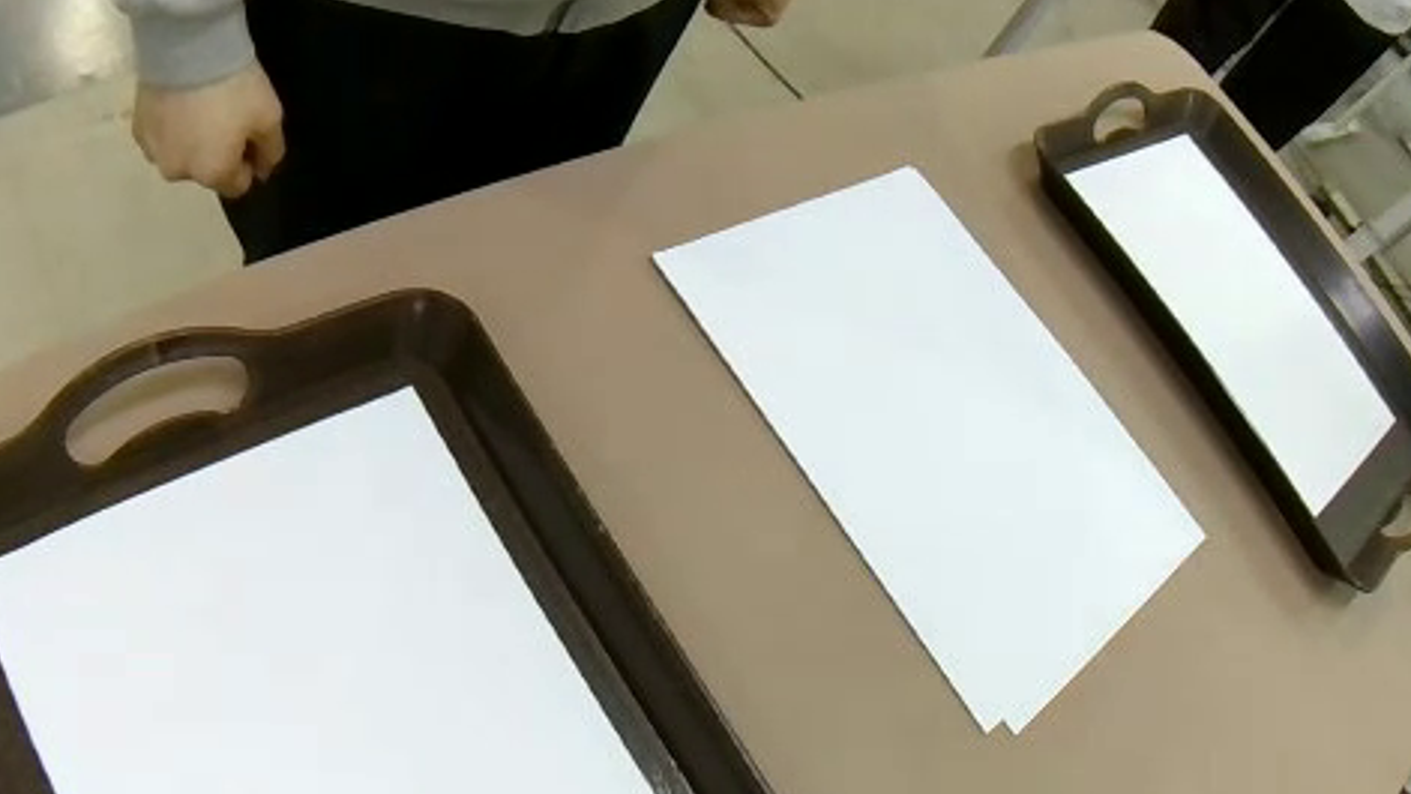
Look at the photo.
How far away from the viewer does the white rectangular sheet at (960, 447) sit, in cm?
57.7 cm

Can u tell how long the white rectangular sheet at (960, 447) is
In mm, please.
300 mm

